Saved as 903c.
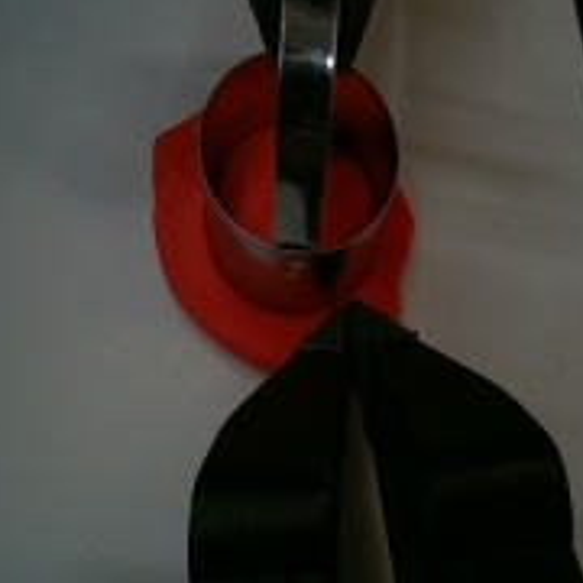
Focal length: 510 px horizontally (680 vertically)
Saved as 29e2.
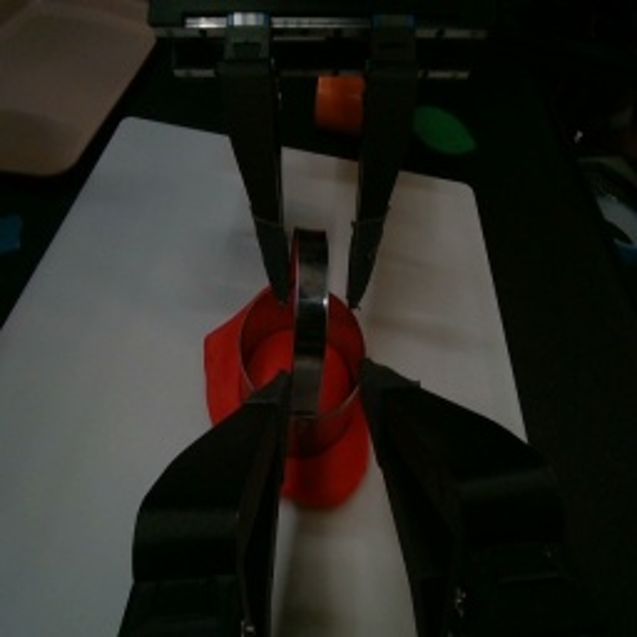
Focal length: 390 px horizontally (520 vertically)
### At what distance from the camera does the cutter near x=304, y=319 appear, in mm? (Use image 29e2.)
About 133 millimeters.

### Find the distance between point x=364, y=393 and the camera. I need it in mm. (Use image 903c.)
The camera is 128 millimeters from point x=364, y=393.

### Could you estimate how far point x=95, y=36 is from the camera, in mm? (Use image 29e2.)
It's about 347 millimeters away.

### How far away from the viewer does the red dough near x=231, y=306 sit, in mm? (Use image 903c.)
Estimated at 149 millimeters.

